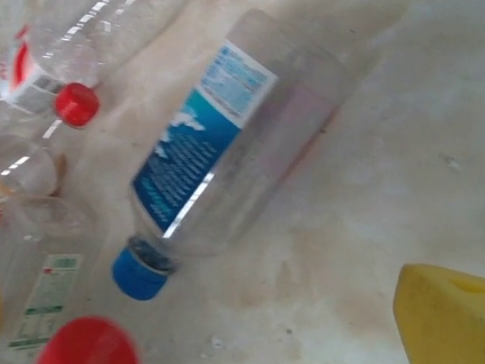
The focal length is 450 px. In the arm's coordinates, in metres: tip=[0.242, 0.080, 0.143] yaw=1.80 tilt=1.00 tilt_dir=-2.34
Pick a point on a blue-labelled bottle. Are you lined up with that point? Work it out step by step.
Blue-labelled bottle: pixel (228, 147)
Going straight down, the gripper lands at: (398, 279)
Gap right in the image: about -0.049 m
Gap up in the image: about 0.056 m
Image right, in the arm's axes = (cos(yaw), sin(yaw)) = (cos(1.80), sin(1.80)) = (-0.227, 0.974)
Image up, in the arm's axes = (-sin(yaw), cos(yaw)) = (-0.974, -0.227)
Move = gap right * image right + gap up * image up = -0.049 * (-0.227, 0.974) + 0.056 * (-0.974, -0.227) = (-0.043, -0.060) m
Goal = tip + move = (0.242, 0.080) + (-0.043, -0.060) = (0.199, 0.020) m
Length of the move = sqrt((-0.043)^2 + (-0.060)^2) = 0.074 m
Lined up (within 0.02 m)? 0.074 >= 0.02, so no
